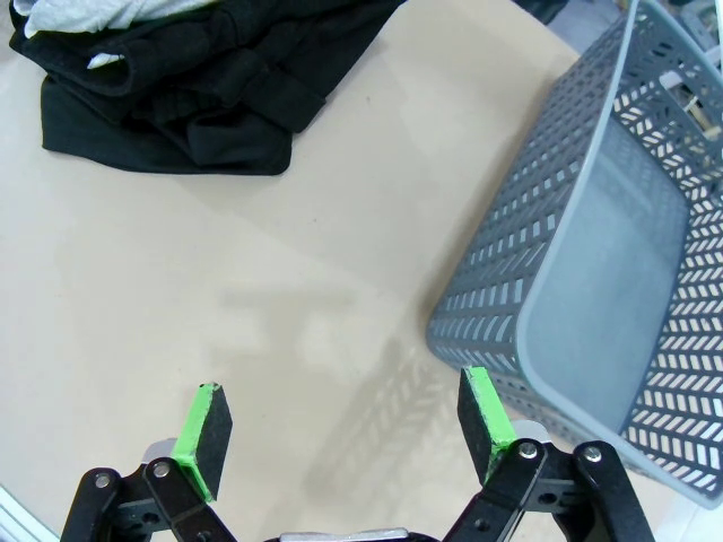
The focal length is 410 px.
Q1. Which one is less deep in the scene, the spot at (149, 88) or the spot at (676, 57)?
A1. The spot at (149, 88) is the nearer one.

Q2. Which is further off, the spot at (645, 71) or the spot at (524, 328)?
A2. The farther one is the spot at (645, 71).

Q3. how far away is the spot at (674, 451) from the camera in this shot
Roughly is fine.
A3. Depth: 9 inches.

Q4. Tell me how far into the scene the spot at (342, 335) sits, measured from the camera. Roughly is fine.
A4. Approximately 10 inches.

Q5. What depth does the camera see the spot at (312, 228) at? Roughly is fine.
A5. 10 inches from the camera.

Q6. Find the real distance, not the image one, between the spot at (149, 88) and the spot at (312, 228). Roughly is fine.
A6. I'd say 5 inches.

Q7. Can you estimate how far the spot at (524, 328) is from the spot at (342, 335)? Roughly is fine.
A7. I'd say 5 inches.

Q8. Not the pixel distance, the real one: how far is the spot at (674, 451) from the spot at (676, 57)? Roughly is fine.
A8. Estimated: 12 inches.

